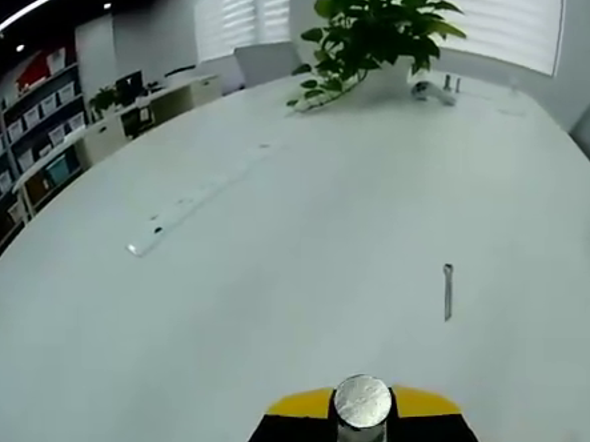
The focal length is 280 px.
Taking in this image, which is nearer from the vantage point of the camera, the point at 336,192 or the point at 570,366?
the point at 570,366

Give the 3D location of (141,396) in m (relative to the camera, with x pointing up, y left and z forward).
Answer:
(-0.110, 0.114, 0.147)

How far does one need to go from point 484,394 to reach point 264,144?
17.67 inches

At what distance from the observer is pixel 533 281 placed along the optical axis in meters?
0.169

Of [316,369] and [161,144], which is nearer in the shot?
[316,369]

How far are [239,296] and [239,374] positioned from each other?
0.064 m

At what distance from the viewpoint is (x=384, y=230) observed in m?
0.245

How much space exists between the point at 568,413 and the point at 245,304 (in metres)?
0.242

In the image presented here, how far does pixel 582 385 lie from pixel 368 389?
171 mm

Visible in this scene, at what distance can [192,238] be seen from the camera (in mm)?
277

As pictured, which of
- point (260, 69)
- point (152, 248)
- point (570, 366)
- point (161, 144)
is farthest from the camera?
point (260, 69)

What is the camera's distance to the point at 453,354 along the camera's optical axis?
14.0 cm

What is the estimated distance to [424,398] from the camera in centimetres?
7.5

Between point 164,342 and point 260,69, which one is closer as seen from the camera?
point 164,342

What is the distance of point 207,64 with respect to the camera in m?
3.362

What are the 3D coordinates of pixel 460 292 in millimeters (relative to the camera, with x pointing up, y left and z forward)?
(-50, -120, 177)

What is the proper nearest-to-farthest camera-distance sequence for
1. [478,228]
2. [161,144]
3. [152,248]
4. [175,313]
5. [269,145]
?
[175,313], [478,228], [152,248], [269,145], [161,144]

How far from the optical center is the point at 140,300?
22.0cm

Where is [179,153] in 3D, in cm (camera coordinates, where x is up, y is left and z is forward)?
(13.6, 23.0, 51.2)

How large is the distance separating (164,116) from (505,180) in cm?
355.6

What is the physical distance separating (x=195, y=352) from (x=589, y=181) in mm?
638

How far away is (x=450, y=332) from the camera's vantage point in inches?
6.02

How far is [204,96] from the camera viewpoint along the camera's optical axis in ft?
8.889
